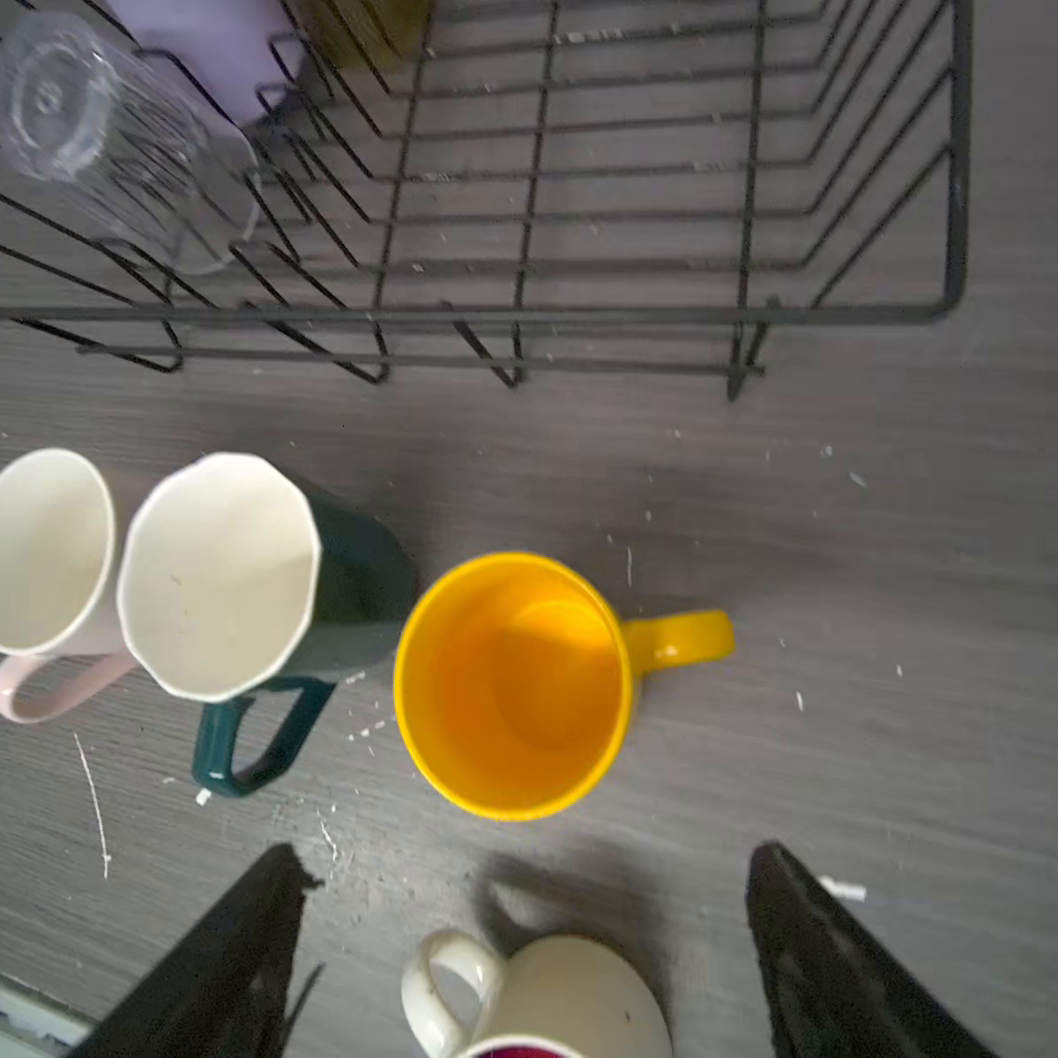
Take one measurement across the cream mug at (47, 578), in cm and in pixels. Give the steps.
Physical span ≈ 11.7 cm
Edge pixels: (43, 720), (51, 448)
Span in the image = √((51 - 43)² + (720 - 448)²) = 272 px
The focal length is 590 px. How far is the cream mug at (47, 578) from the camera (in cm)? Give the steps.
Distance from the camera = focal length × physical span / span in the image = 590 × 11.7 / 272 = 25.4 cm
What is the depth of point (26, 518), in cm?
27.1
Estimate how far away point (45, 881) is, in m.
0.34
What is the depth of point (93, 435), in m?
0.39
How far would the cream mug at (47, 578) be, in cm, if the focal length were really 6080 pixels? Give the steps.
Distance from the camera = focal length × physical span / span in the image = 6080 × 11.7 / 272 = 261.5 cm
